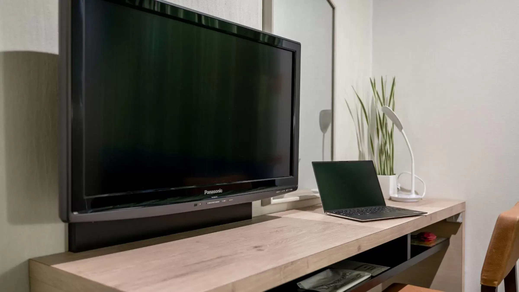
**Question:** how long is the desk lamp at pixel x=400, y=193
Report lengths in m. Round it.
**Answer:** 0.4 m

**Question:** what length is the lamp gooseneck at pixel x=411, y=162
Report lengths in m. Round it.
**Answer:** 0.3 m

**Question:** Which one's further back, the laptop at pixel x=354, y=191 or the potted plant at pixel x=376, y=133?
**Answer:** the potted plant

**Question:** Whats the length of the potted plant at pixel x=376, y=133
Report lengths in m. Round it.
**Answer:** 0.5 m

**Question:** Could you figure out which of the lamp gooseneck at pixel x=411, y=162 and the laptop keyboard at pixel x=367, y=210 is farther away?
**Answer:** the lamp gooseneck

